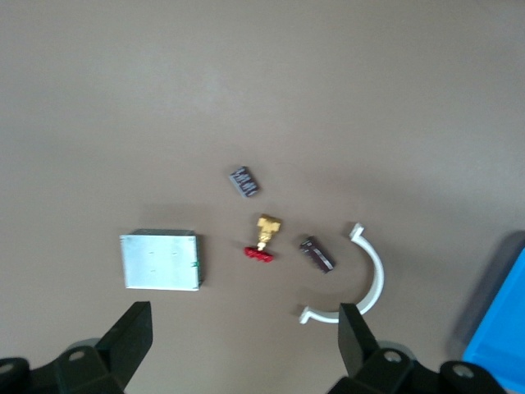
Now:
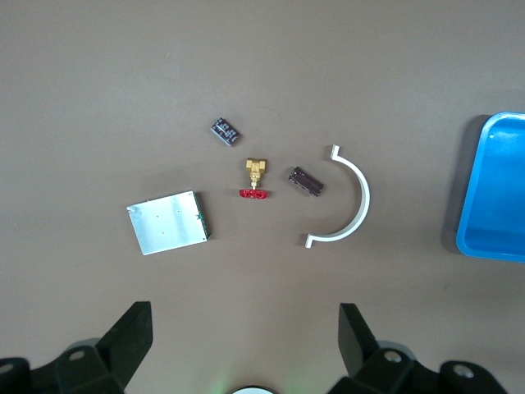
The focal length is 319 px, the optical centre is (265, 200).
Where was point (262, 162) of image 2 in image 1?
[276, 224]
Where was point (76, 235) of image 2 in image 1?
[61, 247]
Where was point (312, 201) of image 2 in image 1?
[319, 274]
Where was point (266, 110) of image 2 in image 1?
[294, 168]
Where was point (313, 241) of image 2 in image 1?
[310, 318]
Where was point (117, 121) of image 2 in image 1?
[132, 141]
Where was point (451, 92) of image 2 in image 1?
[498, 199]
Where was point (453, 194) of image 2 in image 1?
[472, 304]
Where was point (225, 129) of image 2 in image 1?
[246, 180]
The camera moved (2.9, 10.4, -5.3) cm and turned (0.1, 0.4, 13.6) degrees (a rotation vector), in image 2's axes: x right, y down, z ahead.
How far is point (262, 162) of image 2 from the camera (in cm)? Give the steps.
Same point in image 1: (276, 224)
Lens distortion: small
With the camera's turn undone = (276, 224) rotated by (-0.1, -0.4, -13.6) degrees = (279, 222)
Disparity in y = 222 - 162 = 60 px
Pixels from centre = 222 - 200 = 22 px
Depth = (focal length · move down - pixels from centre · move ahead) / disparity = (319 · 10.4 - 22 · (-5.3)) / 60 = (3317.6 - (-116.6)) / 60 = 3434.2 / 60 = 57.2 cm
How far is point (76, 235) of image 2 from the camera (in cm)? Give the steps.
Same point in image 1: (61, 247)
Lens distortion: small
With the camera's turn undone = (61, 247) rotated by (-0.1, -0.4, -13.6) degrees = (75, 295)
Disparity in y = 295 - 235 = 60 px
Pixels from centre = 295 - 200 = 95 px
Depth = (focal length · move down - pixels from centre · move ahead) / disparity = (319 · 10.4 - 95 · (-5.3)) / 60 = (3317.6 - (-503.5)) / 60 = 3821.1 / 60 = 63.7 cm
